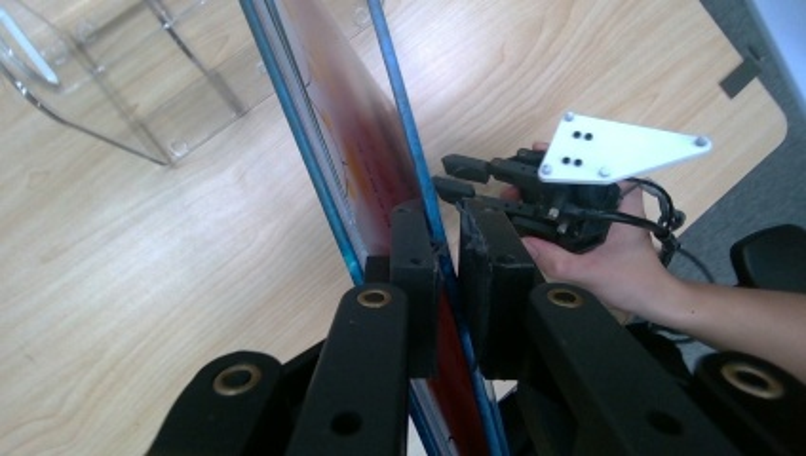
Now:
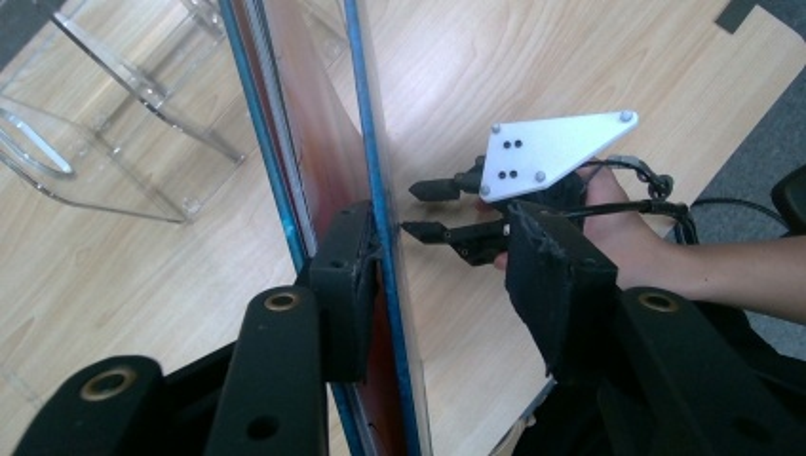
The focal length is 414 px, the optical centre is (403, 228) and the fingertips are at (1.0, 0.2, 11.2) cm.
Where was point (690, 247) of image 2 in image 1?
[684, 281]
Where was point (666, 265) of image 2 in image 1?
[662, 290]
